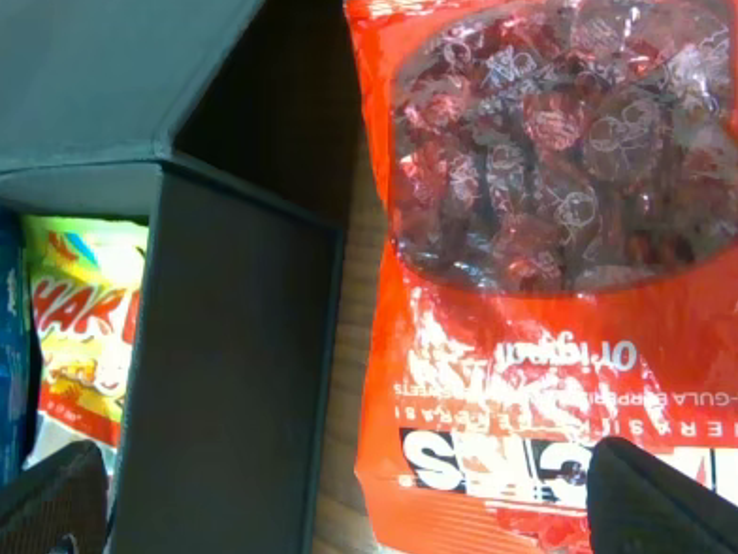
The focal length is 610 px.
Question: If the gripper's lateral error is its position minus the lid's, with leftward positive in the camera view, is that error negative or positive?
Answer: negative

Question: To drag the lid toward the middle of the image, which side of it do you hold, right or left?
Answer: right

